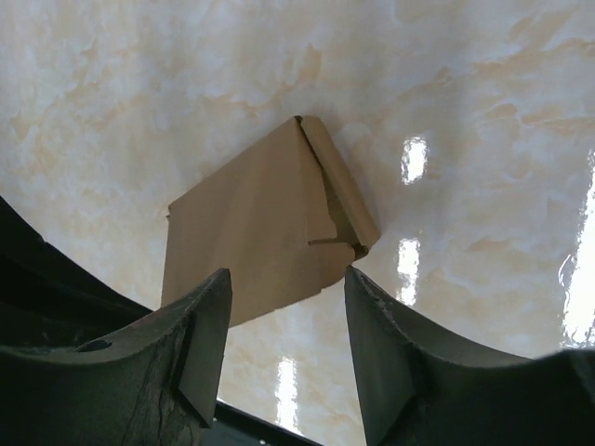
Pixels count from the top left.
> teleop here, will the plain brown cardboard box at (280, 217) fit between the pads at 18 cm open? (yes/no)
yes
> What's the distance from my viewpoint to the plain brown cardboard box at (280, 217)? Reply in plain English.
The plain brown cardboard box at (280, 217) is at a depth of 18.3 cm.
